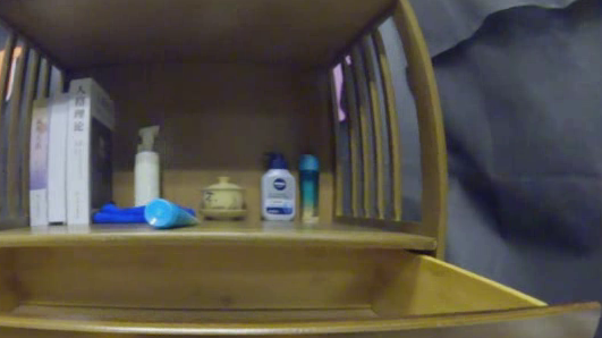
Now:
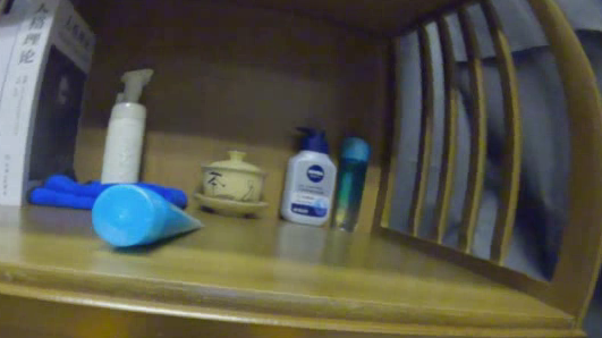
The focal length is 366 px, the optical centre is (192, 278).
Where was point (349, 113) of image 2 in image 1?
[303, 133]
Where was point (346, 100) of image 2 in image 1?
[298, 124]
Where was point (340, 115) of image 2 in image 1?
[295, 136]
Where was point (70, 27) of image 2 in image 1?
[100, 100]
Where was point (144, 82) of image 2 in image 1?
[154, 134]
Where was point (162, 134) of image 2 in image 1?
[171, 171]
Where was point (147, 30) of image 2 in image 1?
[149, 93]
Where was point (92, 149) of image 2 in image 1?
[124, 185]
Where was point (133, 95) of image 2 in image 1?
[148, 145]
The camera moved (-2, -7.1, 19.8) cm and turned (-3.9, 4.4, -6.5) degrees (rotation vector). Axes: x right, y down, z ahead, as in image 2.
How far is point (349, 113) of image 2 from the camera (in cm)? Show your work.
Same point in image 1: (303, 133)
Lens distortion: too large to triangulate
Depth ≈ 41.8 cm
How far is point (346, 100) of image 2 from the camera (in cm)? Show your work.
Same point in image 1: (298, 124)
Lens distortion: too large to triangulate
Depth ≈ 41.3 cm
